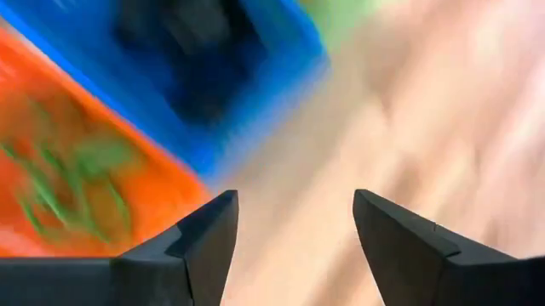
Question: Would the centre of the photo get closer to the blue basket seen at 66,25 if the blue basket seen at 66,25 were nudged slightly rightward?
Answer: Yes.

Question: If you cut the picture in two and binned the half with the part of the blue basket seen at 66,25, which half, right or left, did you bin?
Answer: Left.

